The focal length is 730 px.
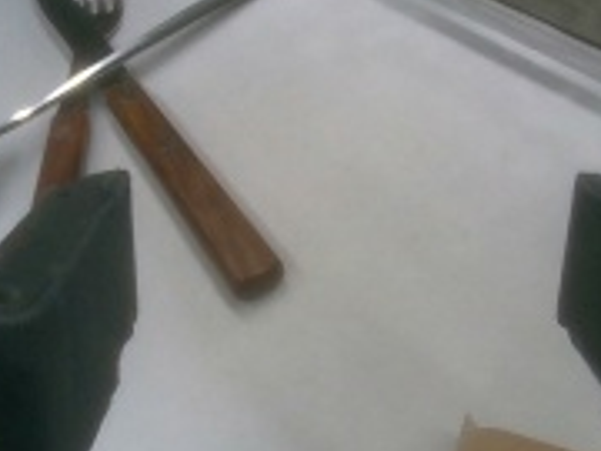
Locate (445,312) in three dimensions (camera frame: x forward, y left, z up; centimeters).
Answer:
(20.0, -3.9, -2.3)

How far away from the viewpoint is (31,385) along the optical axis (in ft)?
0.223

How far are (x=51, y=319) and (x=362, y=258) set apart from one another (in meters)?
0.149

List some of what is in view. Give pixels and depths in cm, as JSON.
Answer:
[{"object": "wooden-handled knife", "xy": [185, 198], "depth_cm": 22.0}]

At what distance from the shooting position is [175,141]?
0.767 ft

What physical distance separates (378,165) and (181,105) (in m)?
0.076

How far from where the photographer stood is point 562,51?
0.822 feet

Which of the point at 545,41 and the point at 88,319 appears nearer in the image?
the point at 88,319

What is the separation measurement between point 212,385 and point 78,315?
0.123 m

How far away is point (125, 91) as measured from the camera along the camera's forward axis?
252mm

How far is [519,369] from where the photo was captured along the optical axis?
0.621ft

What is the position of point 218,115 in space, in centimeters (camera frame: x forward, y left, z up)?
(25.4, 2.9, 3.9)

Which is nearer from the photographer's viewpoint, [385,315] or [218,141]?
[385,315]

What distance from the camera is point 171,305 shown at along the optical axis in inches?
8.33

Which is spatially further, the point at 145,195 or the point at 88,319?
the point at 145,195

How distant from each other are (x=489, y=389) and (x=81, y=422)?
0.130 metres

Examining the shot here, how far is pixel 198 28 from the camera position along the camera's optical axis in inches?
11.11

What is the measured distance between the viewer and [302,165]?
23.6 centimetres
